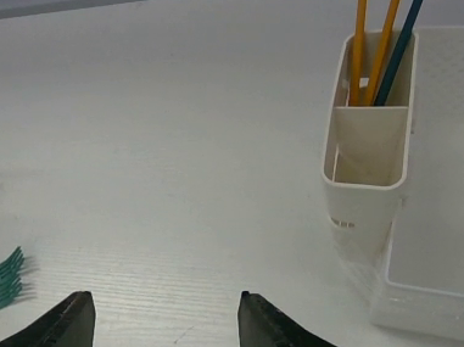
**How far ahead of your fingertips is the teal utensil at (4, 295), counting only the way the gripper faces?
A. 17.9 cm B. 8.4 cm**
A

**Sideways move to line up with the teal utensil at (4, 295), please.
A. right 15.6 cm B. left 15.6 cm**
B

